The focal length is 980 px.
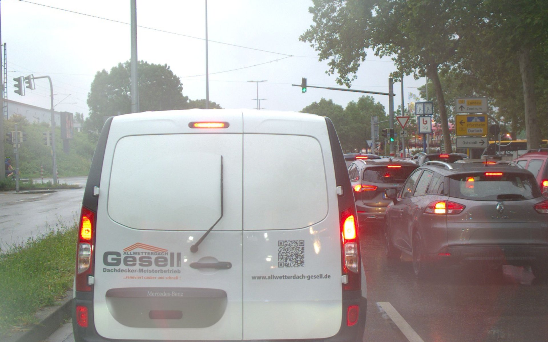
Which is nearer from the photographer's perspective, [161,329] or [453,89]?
[161,329]

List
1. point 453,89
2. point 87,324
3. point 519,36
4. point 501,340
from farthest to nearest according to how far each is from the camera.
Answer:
point 453,89 → point 519,36 → point 501,340 → point 87,324

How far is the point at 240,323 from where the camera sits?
5447mm

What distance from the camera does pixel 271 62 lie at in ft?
18.0

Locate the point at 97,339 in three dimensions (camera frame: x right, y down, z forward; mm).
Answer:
(-974, 956, 5453)

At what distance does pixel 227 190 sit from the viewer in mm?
5501

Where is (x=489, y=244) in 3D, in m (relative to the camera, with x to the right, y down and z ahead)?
(2.49, 0.87, 11.20)

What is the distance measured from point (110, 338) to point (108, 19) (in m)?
1.78

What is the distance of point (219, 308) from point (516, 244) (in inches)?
259

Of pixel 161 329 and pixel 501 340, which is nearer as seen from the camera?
pixel 161 329

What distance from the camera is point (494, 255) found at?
11258mm

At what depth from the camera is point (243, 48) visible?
5.51 metres

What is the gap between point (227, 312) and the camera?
547 cm

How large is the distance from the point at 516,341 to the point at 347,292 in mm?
6451

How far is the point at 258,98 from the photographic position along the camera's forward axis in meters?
5.56

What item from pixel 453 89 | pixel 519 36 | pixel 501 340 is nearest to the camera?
pixel 501 340

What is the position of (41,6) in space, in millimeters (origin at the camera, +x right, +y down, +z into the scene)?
(-1290, -898, 5480)

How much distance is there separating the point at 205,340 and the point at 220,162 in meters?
0.99

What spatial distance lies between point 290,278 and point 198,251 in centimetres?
54

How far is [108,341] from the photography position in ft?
18.0

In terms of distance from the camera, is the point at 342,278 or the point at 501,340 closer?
the point at 342,278

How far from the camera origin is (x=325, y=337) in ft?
18.0

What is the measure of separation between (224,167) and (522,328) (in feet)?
22.5
